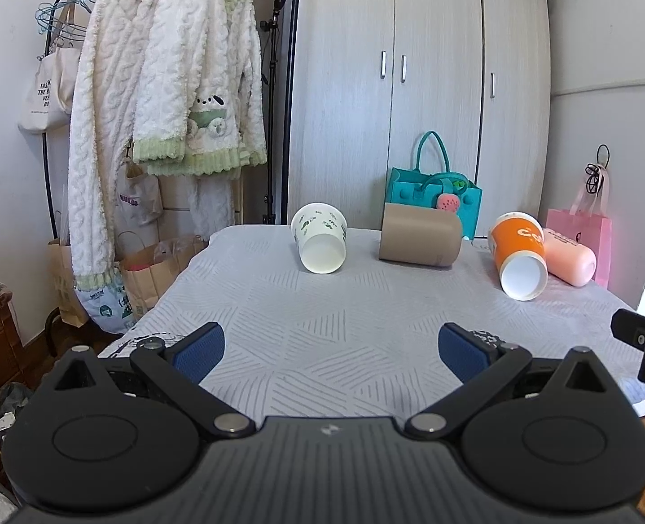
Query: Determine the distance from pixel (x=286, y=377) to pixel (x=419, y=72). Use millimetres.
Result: 1128 mm.
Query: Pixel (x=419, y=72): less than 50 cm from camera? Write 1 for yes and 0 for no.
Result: 0
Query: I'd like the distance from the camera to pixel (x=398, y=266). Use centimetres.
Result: 43.2 cm.
